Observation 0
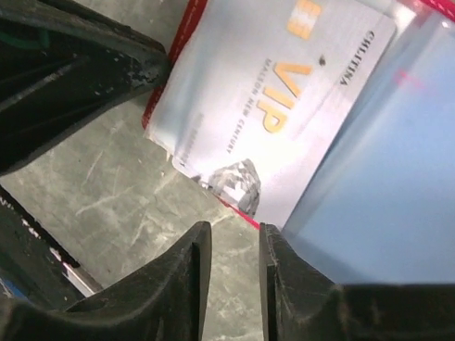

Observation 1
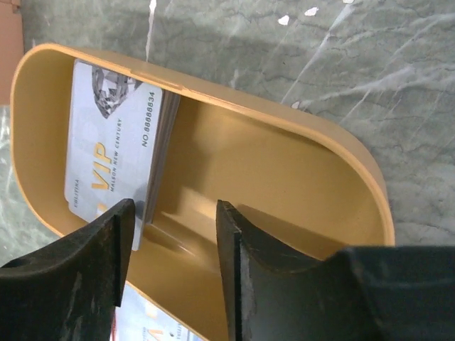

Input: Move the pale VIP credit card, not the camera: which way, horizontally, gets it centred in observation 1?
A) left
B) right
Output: B
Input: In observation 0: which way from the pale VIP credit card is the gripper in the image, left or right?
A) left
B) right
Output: A
